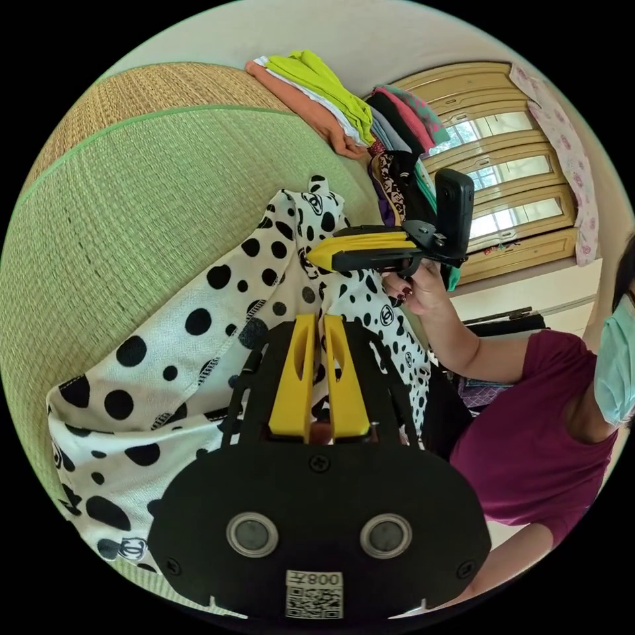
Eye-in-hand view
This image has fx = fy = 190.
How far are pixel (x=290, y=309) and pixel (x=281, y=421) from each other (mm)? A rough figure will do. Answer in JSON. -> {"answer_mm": 110}
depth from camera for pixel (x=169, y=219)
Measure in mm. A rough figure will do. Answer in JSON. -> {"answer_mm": 93}
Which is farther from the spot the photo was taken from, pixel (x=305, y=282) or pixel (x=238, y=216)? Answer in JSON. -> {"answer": "pixel (x=305, y=282)"}
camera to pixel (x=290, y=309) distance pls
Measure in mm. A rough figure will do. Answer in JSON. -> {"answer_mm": 161}
